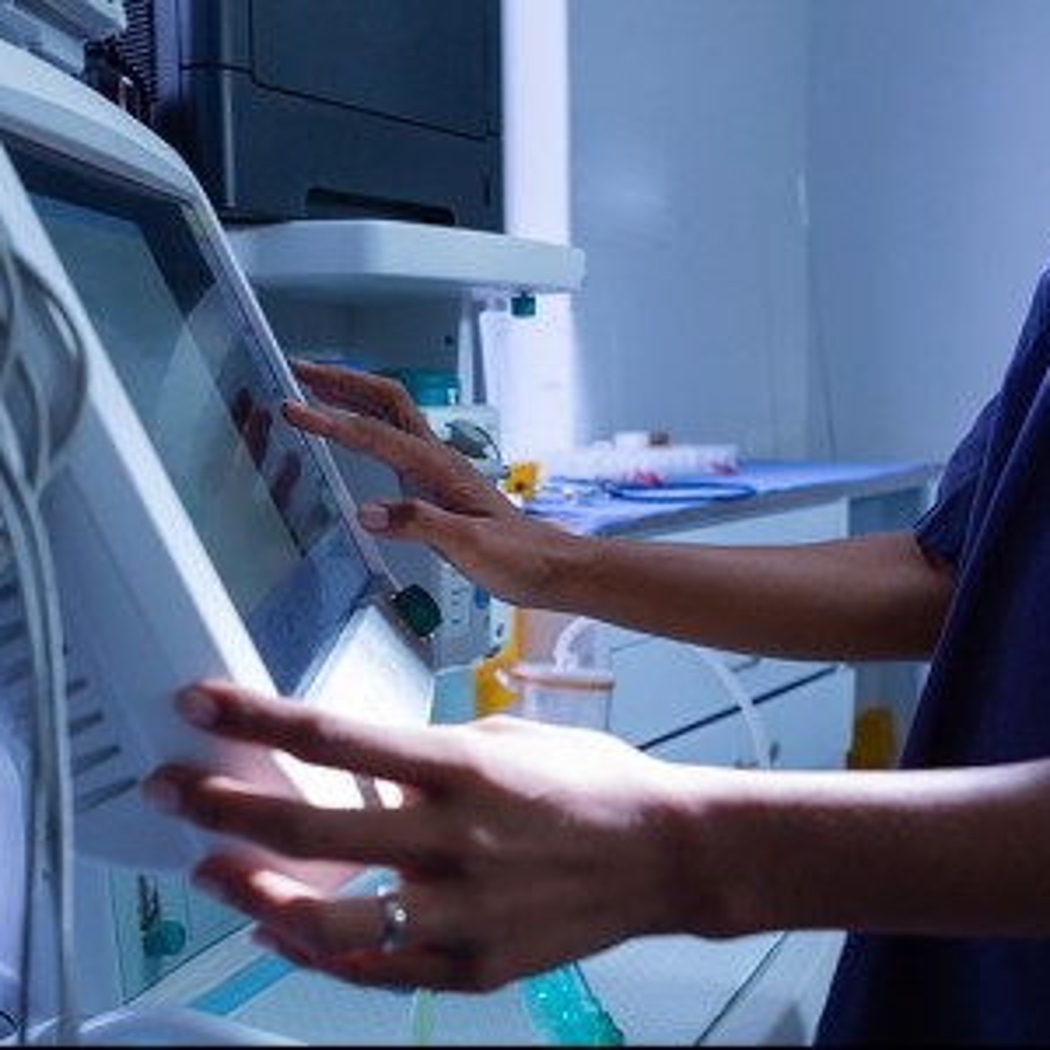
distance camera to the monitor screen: 65.2 centimetres
